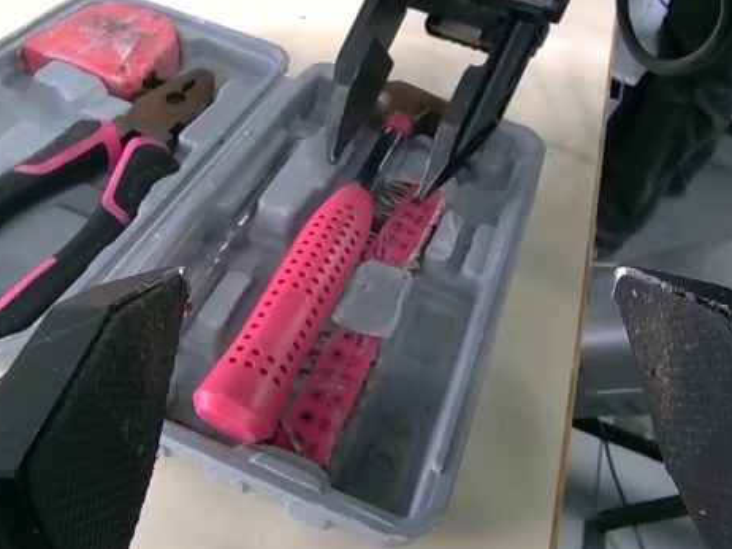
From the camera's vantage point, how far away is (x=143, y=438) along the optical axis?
0.270 feet

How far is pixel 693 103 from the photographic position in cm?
103.1

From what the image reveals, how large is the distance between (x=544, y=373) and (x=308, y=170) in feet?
0.396

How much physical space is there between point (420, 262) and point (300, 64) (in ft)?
0.486

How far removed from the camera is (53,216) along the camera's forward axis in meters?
0.219

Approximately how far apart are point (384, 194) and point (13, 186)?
138 mm

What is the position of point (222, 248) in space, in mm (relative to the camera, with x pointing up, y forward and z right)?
(10, 226, -53)

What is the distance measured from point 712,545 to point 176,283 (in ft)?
0.267

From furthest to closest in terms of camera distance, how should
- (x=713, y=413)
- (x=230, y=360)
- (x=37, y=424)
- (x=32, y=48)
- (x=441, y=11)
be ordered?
(x=32, y=48) → (x=441, y=11) → (x=230, y=360) → (x=713, y=413) → (x=37, y=424)

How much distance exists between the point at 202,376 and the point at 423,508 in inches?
3.08

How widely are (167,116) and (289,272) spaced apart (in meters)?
0.102

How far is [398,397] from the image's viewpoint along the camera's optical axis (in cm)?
20.9

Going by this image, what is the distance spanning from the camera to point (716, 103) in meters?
1.024

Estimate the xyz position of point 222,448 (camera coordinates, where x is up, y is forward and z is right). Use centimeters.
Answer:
(-4.7, 17.0, -3.9)

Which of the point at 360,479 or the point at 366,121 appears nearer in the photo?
the point at 360,479

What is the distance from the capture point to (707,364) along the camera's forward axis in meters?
0.081

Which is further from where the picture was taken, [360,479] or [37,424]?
[360,479]

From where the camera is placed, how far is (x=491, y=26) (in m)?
0.225

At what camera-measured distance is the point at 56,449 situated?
0.198 ft

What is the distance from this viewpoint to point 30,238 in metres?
0.212

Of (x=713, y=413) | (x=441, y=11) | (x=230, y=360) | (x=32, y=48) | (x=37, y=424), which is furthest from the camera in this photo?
(x=32, y=48)

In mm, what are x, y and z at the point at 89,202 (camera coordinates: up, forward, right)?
(27, 228, -104)

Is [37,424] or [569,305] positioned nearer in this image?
[37,424]
